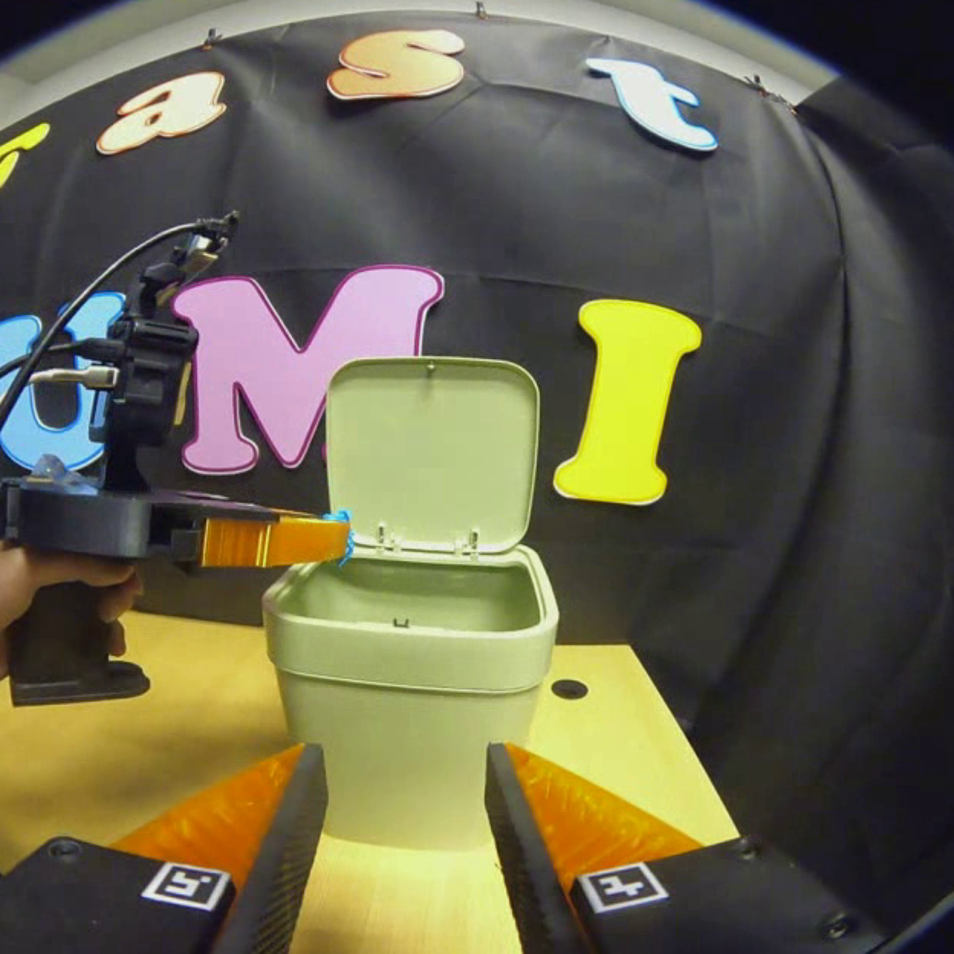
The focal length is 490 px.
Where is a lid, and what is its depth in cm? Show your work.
Location: (430, 416)
Endpoints: (324, 450), (535, 458)
Span in the image = sqrt((535 - 324)^2 + (458 - 450)^2) = 211 px
Real span ≈ 19.7 cm
Distance from the camera = focal length * real span / span in the image = 490 * 19.7 / 211 = 45.7 cm
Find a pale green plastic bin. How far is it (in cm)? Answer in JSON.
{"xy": [410, 633], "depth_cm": 28.9}
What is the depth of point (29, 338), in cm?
51.2
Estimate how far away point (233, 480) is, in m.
0.653
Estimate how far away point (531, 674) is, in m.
0.288
